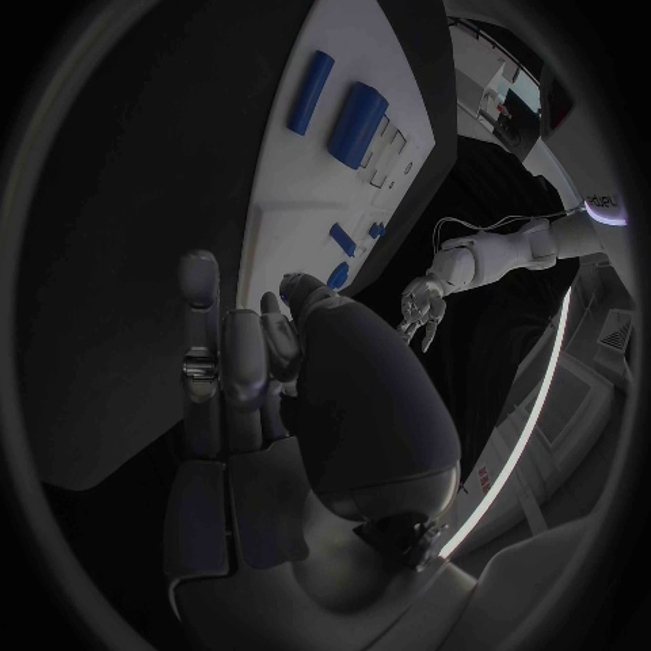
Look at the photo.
Can you tell how far the point at (320, 267) is from the camera, in metres? Digits only.
=> 0.283
distance camera the point at (331, 208)
In metres, please. Digits only.
=> 0.195
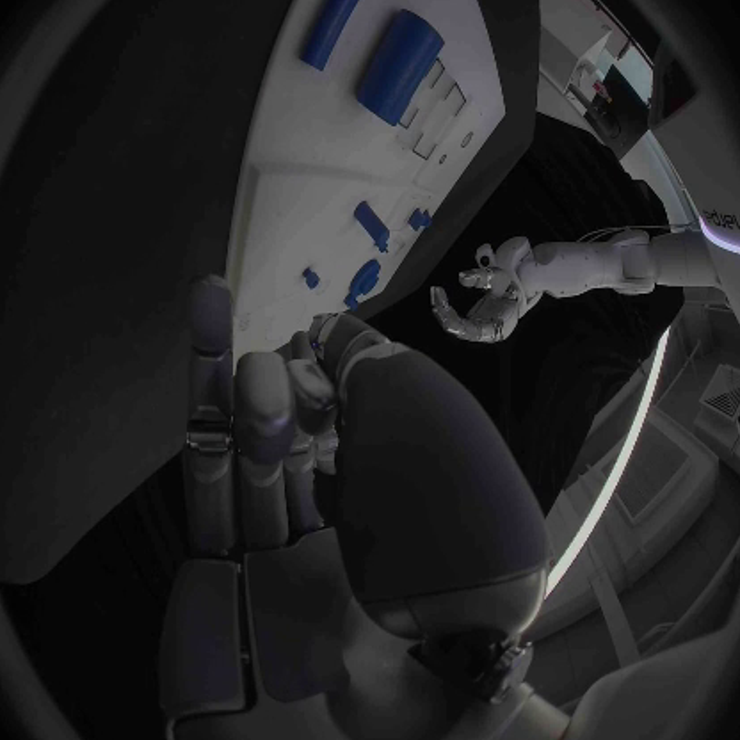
Can you tell how far the point at (280, 237) is from the camera, in metres? Digits only.
=> 0.157
distance camera the point at (369, 242)
In metres, please. Digits only.
=> 0.291
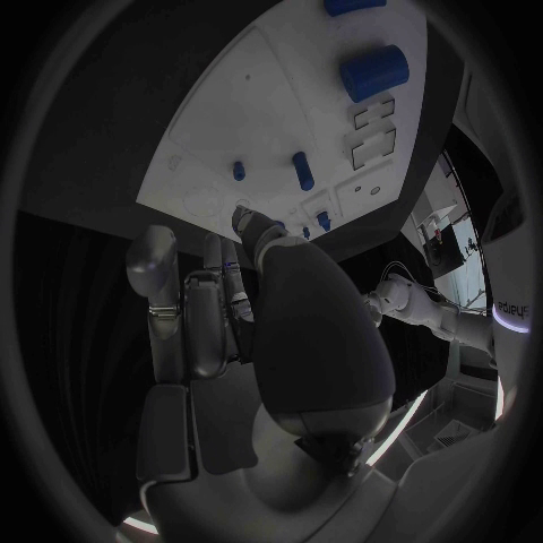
Can you tell how far the point at (395, 255) is from the camera, in metres? Digits only.
=> 1.076
distance camera the point at (329, 227)
In metres, please. Digits only.
=> 0.315
